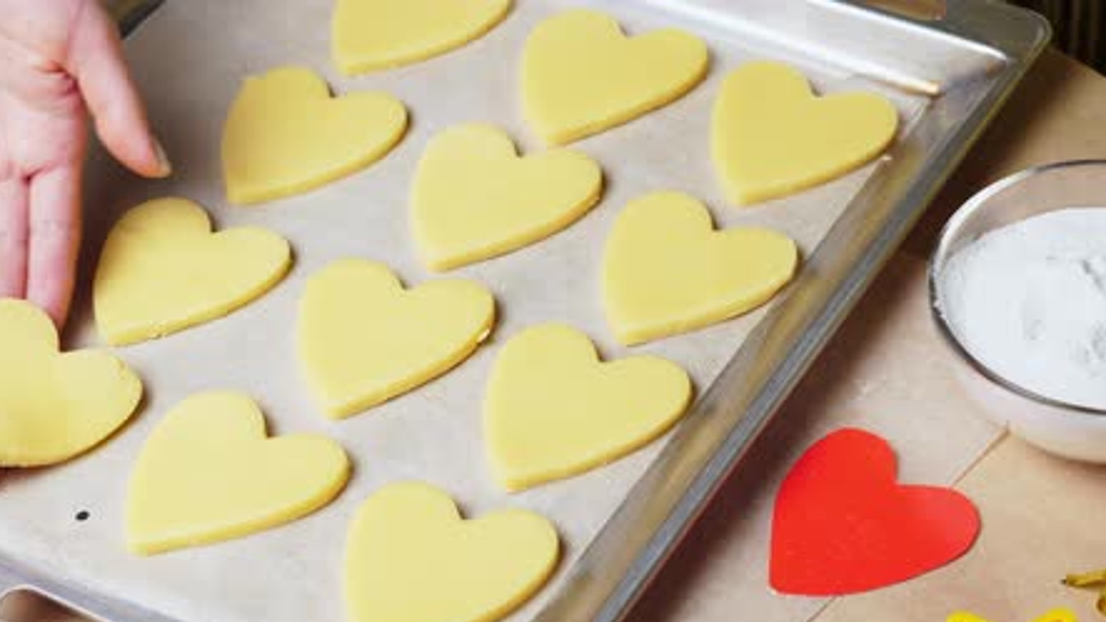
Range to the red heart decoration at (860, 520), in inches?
approximately 33.8 in
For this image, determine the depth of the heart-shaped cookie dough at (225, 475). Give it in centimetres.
approximately 88.5 cm
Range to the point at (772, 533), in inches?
approximately 33.8 in
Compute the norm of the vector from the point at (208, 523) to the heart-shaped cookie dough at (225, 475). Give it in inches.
approximately 0.9 in
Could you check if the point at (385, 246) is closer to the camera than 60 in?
yes
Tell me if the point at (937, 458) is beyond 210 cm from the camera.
no
